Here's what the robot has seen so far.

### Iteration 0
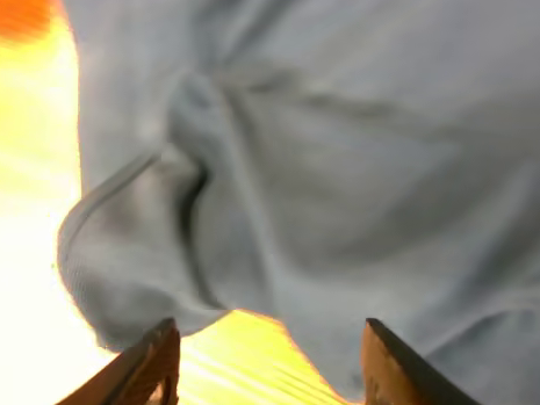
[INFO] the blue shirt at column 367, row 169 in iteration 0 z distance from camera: 19cm
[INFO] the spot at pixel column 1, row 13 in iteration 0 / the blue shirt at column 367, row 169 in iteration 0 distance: 22cm

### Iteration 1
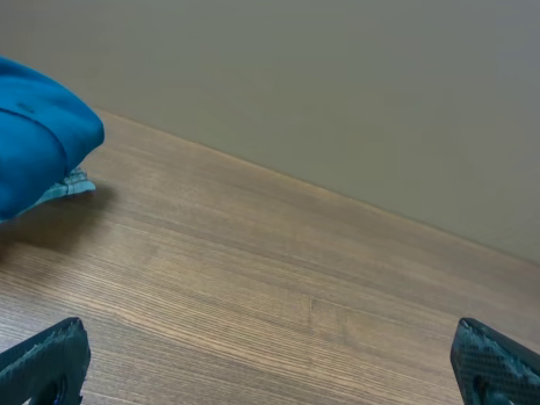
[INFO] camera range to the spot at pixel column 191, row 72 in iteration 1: 56cm
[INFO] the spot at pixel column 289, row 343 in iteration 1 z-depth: 33cm
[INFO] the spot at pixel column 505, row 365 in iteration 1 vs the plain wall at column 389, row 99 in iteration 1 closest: the spot at pixel column 505, row 365 in iteration 1
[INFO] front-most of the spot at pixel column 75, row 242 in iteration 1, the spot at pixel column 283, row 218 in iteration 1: the spot at pixel column 75, row 242 in iteration 1
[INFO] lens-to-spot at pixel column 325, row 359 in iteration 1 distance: 33cm
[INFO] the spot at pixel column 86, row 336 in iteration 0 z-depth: 22cm
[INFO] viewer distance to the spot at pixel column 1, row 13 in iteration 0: 21cm
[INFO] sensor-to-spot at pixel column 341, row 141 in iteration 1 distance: 59cm
